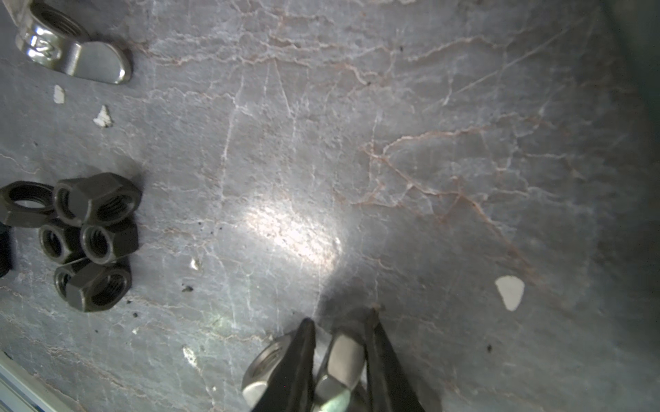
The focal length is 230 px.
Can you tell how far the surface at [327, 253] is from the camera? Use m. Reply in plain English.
The distance from the camera to the surface at [327, 253] comes out to 0.097 meters.

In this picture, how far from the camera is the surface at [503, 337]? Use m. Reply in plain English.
The estimated depth of the surface at [503, 337] from the camera is 0.086 meters.

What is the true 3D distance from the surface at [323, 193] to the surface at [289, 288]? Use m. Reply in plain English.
Taking depth into account, the surface at [323, 193] and the surface at [289, 288] are 0.044 meters apart.

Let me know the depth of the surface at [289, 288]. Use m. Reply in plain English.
The depth of the surface at [289, 288] is 0.105 meters.

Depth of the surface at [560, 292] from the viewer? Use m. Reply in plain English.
Seen from the camera, the surface at [560, 292] lies at a depth of 0.079 meters.

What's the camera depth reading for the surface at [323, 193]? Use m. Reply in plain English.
The distance from the camera to the surface at [323, 193] comes out to 0.093 meters.

